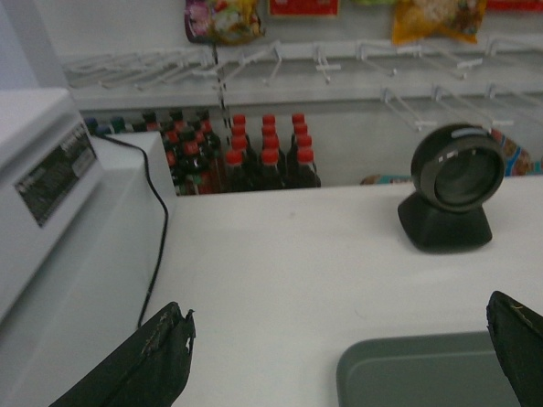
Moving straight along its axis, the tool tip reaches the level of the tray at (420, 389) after 10.4 cm.
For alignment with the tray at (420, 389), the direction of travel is right.
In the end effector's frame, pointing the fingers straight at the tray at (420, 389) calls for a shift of 8.8 cm to the right and 18.4 cm down.
